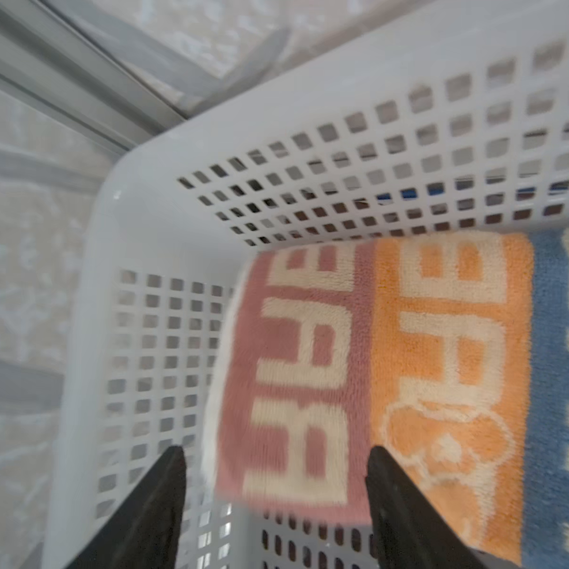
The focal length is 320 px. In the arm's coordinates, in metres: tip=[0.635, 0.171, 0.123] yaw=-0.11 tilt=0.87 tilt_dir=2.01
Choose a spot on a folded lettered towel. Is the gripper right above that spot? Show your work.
Folded lettered towel: at (450, 354)
Spot straight below the gripper: (345, 433)
Offset right in the picture ≈ 0.045 m
Offset up in the picture ≈ 0.032 m
Picture right, in the arm's axes = (cos(yaw), sin(yaw)) = (cos(-0.11), sin(-0.11)) = (0.994, -0.110)
Picture up, in the arm's axes = (-sin(yaw), cos(yaw)) = (0.110, 0.994)
Move = offset right * picture right + offset up * picture up = 0.045 * (0.994, -0.110) + 0.032 * (0.110, 0.994) = (0.048, 0.027) m
New position = tip + move = (0.635, 0.171) + (0.048, 0.027) = (0.683, 0.198) m
Length of the move = sqrt(0.048^2 + 0.027^2) = 0.055 m
Lined up (within 0.02 m)? 0.055 >= 0.02, so no
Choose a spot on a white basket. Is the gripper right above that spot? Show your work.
White basket: at (139, 211)
Spot straight below the gripper: (345, 433)
Offset right in the picture ≈ -0.085 m
Offset up in the picture ≈ 0.101 m
Picture right, in the arm's axes = (cos(yaw), sin(yaw)) = (cos(-0.11), sin(-0.11)) = (0.994, -0.110)
Picture up, in the arm's axes = (-sin(yaw), cos(yaw)) = (0.110, 0.994)
Move = offset right * picture right + offset up * picture up = -0.085 * (0.994, -0.110) + 0.101 * (0.110, 0.994) = (-0.073, 0.110) m
New position = tip + move = (0.635, 0.171) + (-0.073, 0.110) = (0.562, 0.281) m
Length of the move = sqrt((-0.073)^2 + 0.110^2) = 0.132 m
Lined up (within 0.02 m)? 0.132 >= 0.02, so no
